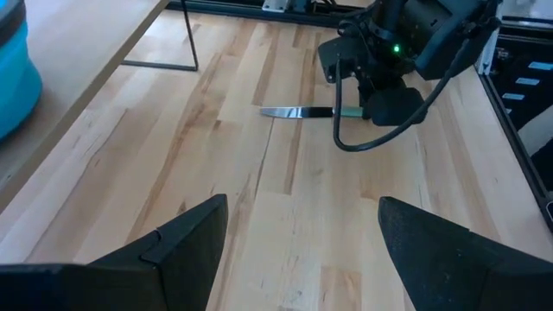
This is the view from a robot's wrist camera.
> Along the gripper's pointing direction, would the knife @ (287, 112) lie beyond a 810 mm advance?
no
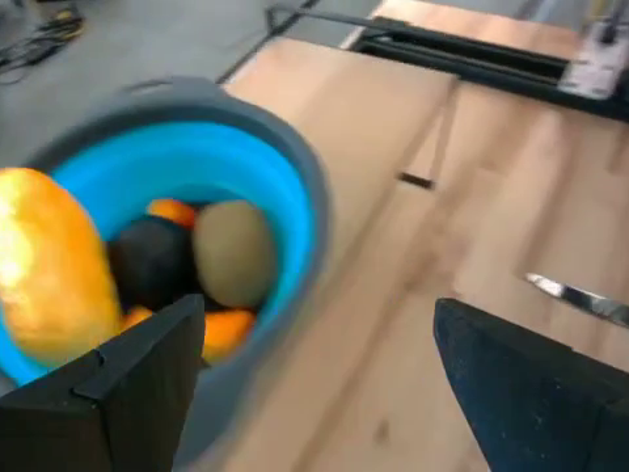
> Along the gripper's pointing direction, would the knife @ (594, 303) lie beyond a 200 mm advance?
yes
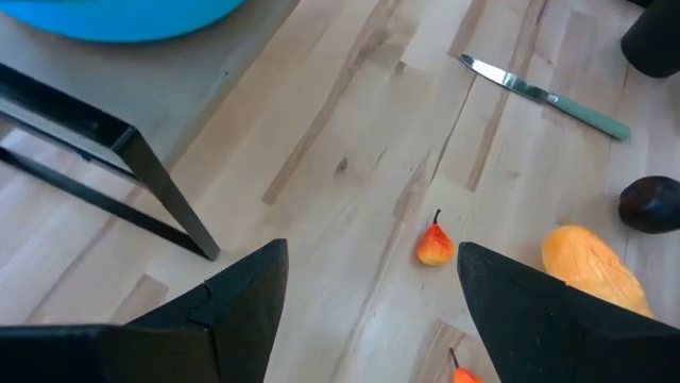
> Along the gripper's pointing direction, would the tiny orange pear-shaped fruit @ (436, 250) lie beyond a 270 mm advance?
no
